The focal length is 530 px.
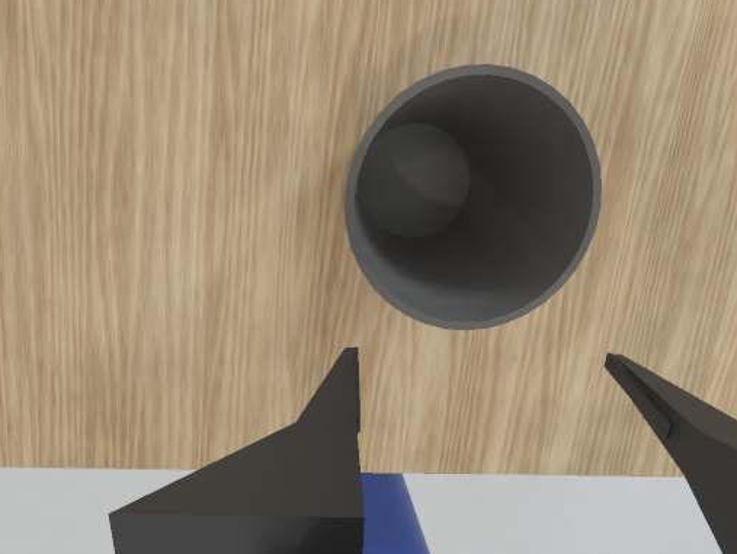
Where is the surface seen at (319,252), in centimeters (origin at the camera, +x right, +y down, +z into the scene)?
(-2.4, -1.2, 25.6)

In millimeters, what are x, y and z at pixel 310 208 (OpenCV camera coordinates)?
(-28, -32, 250)

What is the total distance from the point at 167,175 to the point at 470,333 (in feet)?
0.554

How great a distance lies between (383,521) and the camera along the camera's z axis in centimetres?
40.7

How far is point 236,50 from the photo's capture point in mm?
227

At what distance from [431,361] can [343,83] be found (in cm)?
14.6

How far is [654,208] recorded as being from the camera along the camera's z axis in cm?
27.8

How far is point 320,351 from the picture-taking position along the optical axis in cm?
27.0

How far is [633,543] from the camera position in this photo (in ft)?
4.805

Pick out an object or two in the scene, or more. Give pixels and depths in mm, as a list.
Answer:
- cup (473, 197): 250 mm

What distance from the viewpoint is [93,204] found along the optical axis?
23.4 cm

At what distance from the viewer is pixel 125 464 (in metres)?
0.270

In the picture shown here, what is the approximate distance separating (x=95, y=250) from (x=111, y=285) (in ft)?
0.058

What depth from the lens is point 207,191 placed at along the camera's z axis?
0.241 m
